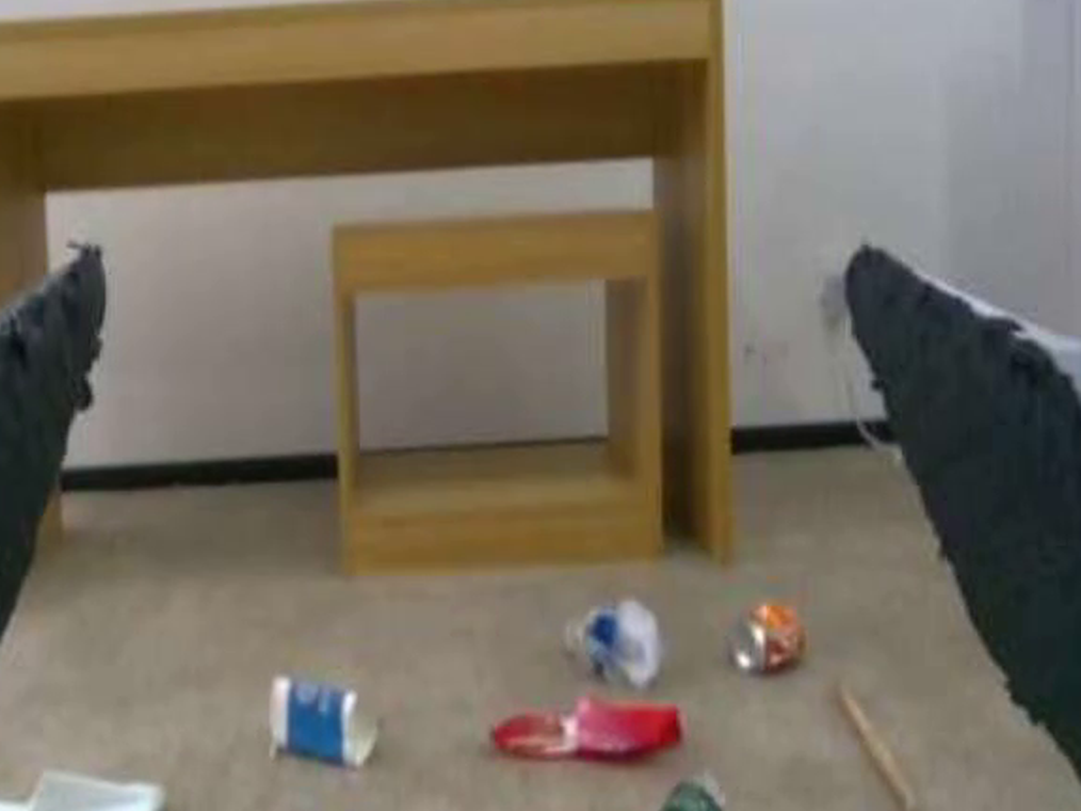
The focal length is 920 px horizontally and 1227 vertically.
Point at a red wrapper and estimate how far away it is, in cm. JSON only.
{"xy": [603, 729], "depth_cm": 108.3}
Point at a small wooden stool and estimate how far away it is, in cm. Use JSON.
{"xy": [483, 503], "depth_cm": 167.1}
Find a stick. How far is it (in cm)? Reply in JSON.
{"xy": [878, 753], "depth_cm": 104.0}
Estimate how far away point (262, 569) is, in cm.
171.0
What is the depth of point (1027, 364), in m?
0.10
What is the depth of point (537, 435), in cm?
222.8
